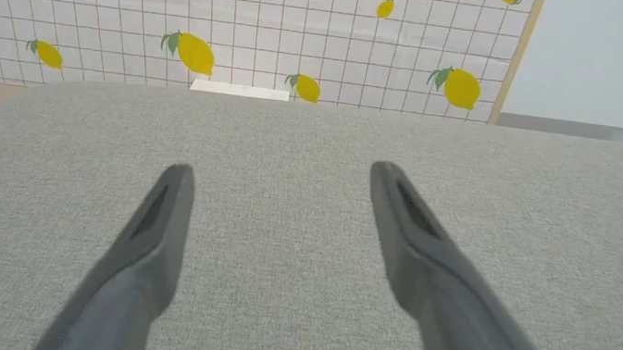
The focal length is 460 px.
Question: Check: the surface at (x=308, y=305) nearer than 200 millimeters to camera?
[A] Yes [B] No
Answer: [B] No

Question: the surface at (x=328, y=31) vs the surface at (x=181, y=345), which is further away
[A] the surface at (x=328, y=31) [B] the surface at (x=181, y=345)
Answer: [A] the surface at (x=328, y=31)

Question: How far apart, point to point, are the surface at (x=236, y=20) and the surface at (x=181, y=345)?
[A] 808 millimeters [B] 1242 millimeters [C] 526 millimeters [D] 342 millimeters
Answer: [A] 808 millimeters

Question: Estimate how far from the lens the surface at (x=236, y=20) is.
[A] 1844 millimeters [B] 653 millimeters [C] 923 millimeters [D] 1305 millimeters
Answer: [C] 923 millimeters

Question: Between the surface at (x=604, y=120) and the surface at (x=400, y=122), which is further from where the shot was taken?
[A] the surface at (x=400, y=122) [B] the surface at (x=604, y=120)
Answer: [B] the surface at (x=604, y=120)

Question: Estimate, in the real 3D scene, the distance from the surface at (x=400, y=122) to the surface at (x=328, y=31).
[A] 522 millimeters [B] 907 millimeters
Answer: [A] 522 millimeters

Question: What's the straight distance from the surface at (x=604, y=120) over to the surface at (x=308, y=305)?
[A] 471 millimeters [B] 1307 millimeters [C] 2178 millimeters [D] 784 millimeters
Answer: [B] 1307 millimeters

